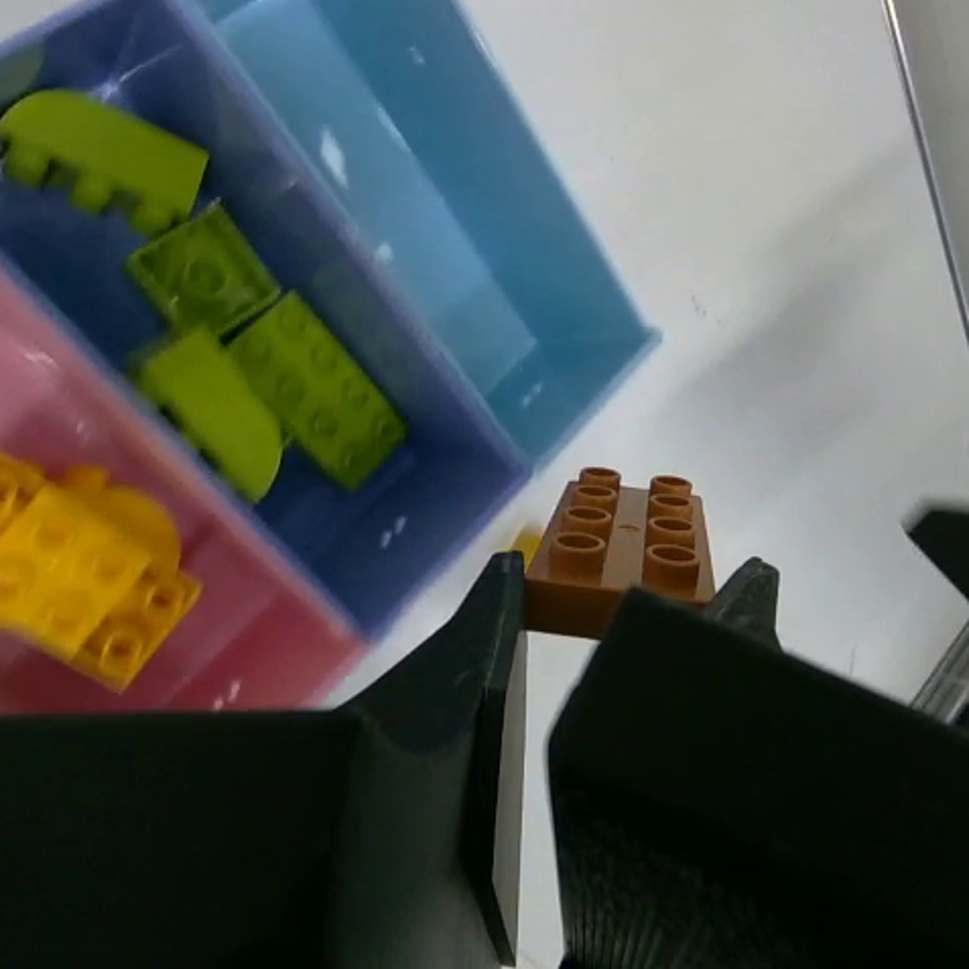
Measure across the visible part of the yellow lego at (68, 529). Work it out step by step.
Real size ≈ 4.9 cm
Edges: (25, 637), (94, 468)
Size in pixels = √((94 − 25)² + (637 − 468)²) = 183 px
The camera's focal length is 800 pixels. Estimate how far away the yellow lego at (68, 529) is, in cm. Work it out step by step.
Distance = focal length × real size ÷ size in pixels = 800 × 4.9 ÷ 183 = 21.4 cm
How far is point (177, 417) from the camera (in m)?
0.213
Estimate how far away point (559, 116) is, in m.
0.346
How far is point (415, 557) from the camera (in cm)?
25.3
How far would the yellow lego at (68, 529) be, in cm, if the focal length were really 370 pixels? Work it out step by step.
Distance = focal length × real size ÷ size in pixels = 370 × 4.9 ÷ 183 = 9.9 cm
